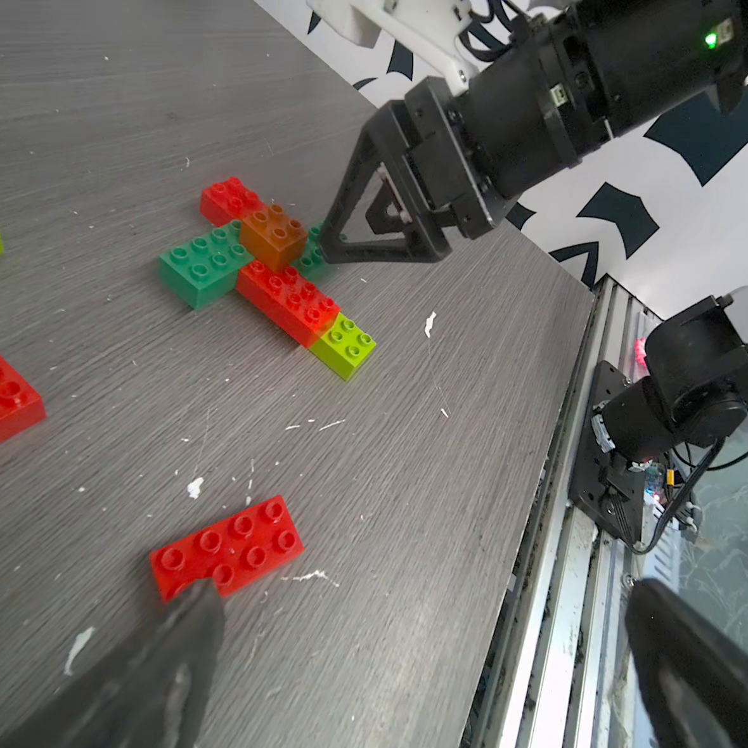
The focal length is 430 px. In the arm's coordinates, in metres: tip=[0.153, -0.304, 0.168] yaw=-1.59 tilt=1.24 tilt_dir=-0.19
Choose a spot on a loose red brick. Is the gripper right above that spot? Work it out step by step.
Loose red brick: pixel (229, 546)
Spot straight below the gripper: (266, 693)
Error right in the image ≈ -0.034 m
Error up in the image ≈ 0.050 m
Image right, in the arm's axes = (cos(yaw), sin(yaw)) = (cos(-1.59), sin(-1.59)) = (-0.019, -1.000)
Image up, in the arm's axes = (-sin(yaw), cos(yaw)) = (1.000, -0.019)
Move = error right × image right + error up × image up = -0.034 × (-0.019, -1.000) + 0.050 × (1.000, -0.019) = (0.051, 0.033) m
Target = tip + move = (0.153, -0.304) + (0.051, 0.033) = (0.204, -0.271) m
Length of the move = √(0.051² + 0.033²) = 0.061 m
Lined up (within 0.02 m)? 0.061 ≥ 0.02, so no
